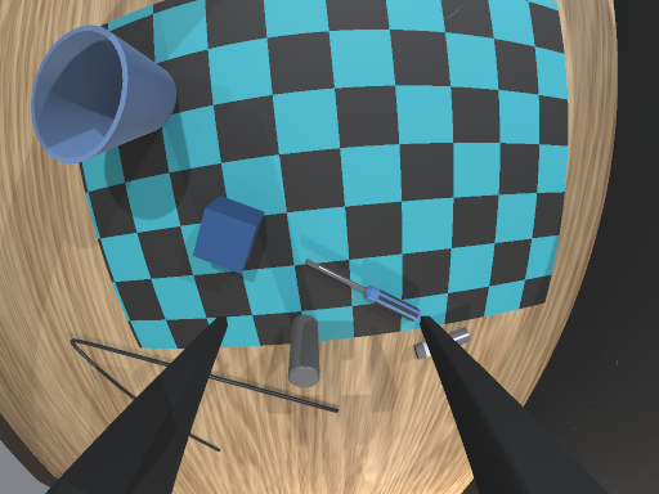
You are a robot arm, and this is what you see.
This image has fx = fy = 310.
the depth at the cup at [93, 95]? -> 144 millimetres
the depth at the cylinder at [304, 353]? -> 200 millimetres
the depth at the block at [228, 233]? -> 182 millimetres
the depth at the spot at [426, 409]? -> 303 millimetres
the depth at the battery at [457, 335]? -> 251 millimetres
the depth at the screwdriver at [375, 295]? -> 229 millimetres
